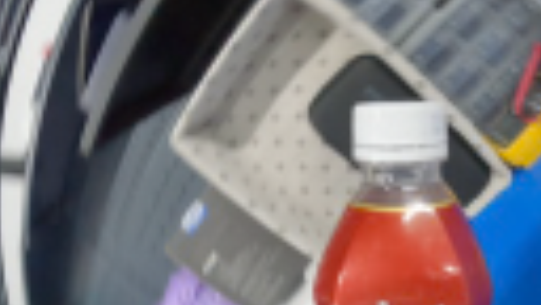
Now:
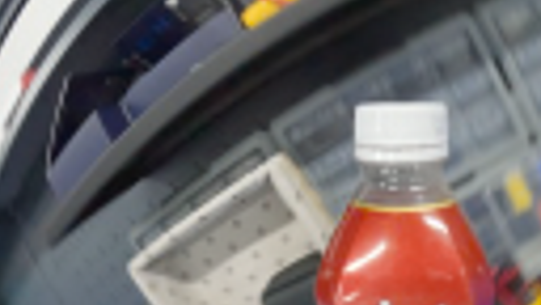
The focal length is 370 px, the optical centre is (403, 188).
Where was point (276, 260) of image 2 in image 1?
[319, 89]
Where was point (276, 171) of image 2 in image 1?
out of view
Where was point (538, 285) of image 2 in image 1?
out of view
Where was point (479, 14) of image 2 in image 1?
out of view
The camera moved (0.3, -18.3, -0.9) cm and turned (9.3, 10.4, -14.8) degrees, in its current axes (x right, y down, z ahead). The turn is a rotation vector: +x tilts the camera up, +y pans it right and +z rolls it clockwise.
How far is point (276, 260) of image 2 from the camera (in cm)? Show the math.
Same point in image 1: (319, 89)
Lens distortion: too large to triangulate
Depth by eye ≈ 45.9 cm
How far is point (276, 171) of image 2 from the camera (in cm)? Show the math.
Same point in image 1: out of view, so can't triangulate
Depth by eye ≈ 35.6 cm
